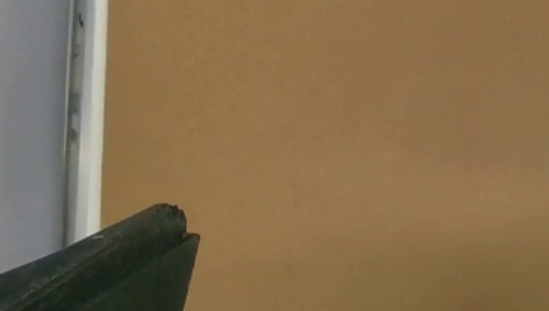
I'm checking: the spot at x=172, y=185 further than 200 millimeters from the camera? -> Yes.
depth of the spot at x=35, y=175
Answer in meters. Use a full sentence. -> The estimated depth of the spot at x=35, y=175 from the camera is 0.436 meters.
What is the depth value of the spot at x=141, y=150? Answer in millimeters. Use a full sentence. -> The spot at x=141, y=150 sits 410 millimeters from the camera.
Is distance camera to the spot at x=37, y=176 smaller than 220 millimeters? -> No.
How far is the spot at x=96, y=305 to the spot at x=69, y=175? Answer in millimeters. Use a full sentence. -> The spot at x=96, y=305 and the spot at x=69, y=175 are 346 millimeters apart.
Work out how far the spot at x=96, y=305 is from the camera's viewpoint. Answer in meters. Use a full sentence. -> The estimated depth of the spot at x=96, y=305 from the camera is 0.111 meters.
